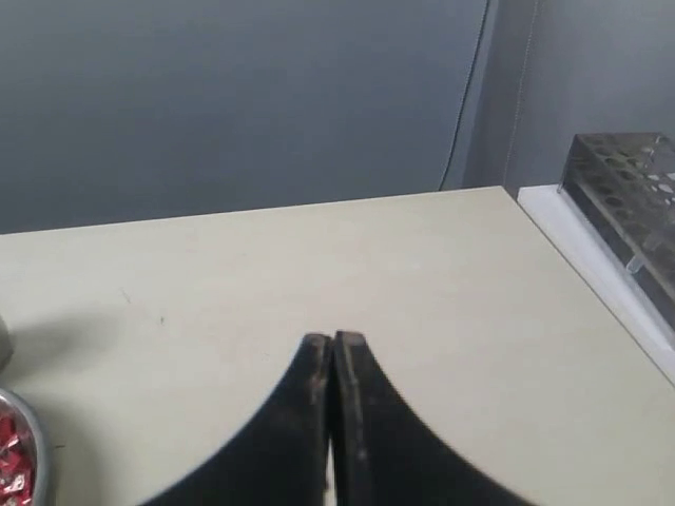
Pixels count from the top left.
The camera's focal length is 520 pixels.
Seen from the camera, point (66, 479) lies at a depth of 390 millimetres.
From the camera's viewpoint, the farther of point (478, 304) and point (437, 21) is point (437, 21).
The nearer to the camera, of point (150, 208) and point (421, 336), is point (421, 336).
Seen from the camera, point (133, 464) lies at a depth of 399 millimetres.
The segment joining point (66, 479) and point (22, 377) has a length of 119 millimetres.
